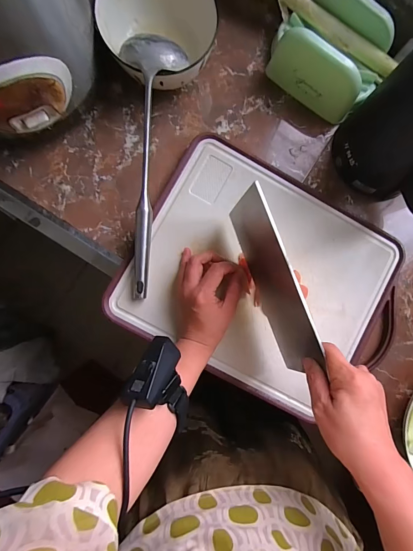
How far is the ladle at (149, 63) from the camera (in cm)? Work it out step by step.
Opposite edges: (129, 37), (144, 297)
Real span ≈ 33.3 cm
Apparent span = √((144 - 129)² + (297 - 37)²) = 260 px
Focal length ≈ 310 px
Distance = focal length × real span / apparent span = 310 × 33.3 / 260 = 39.7 cm
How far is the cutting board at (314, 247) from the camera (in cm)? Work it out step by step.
Opposite edges: (166, 186), (390, 315)
Real span ≈ 37.4 cm
Apparent span = √((390 - 166)² + (315 - 186)²) = 258 px
Distance = focal length × real span / apparent span = 310 × 37.4 / 258 = 44.9 cm
